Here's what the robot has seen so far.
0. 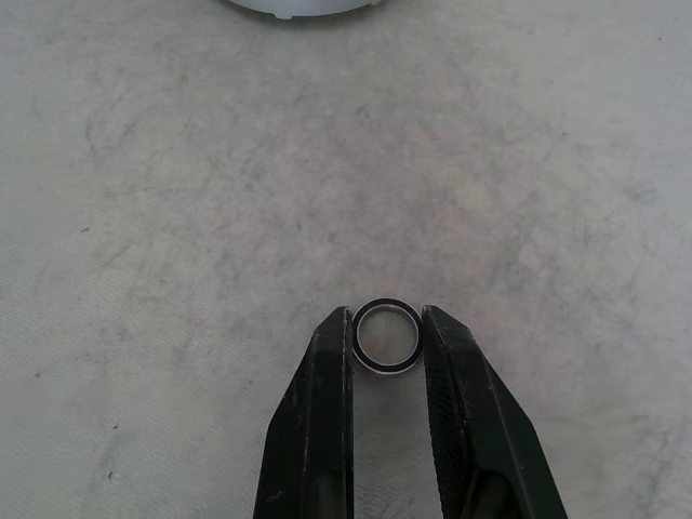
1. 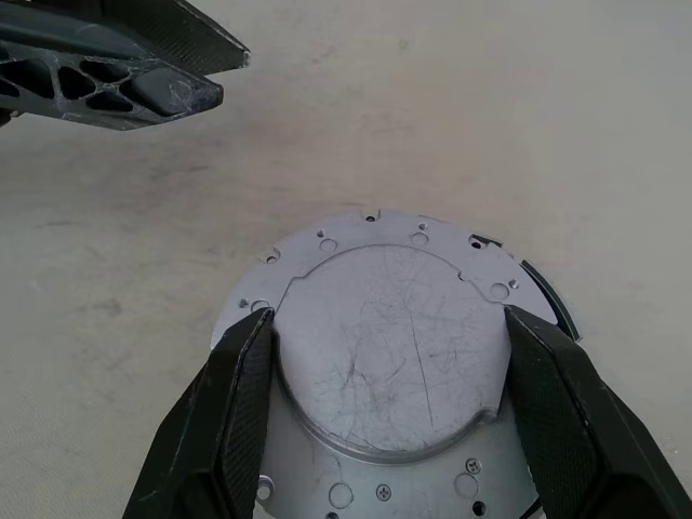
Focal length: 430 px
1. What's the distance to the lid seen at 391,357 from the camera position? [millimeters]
96 millimetres
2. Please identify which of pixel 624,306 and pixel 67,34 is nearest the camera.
Pixel 67,34
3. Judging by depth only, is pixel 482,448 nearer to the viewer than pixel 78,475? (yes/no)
Yes
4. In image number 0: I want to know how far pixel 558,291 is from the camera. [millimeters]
112 millimetres
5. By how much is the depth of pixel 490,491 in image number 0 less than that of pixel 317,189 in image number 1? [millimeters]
130 millimetres
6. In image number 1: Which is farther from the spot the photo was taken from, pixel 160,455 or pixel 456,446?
Pixel 456,446
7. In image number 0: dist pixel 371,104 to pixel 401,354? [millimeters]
81 millimetres
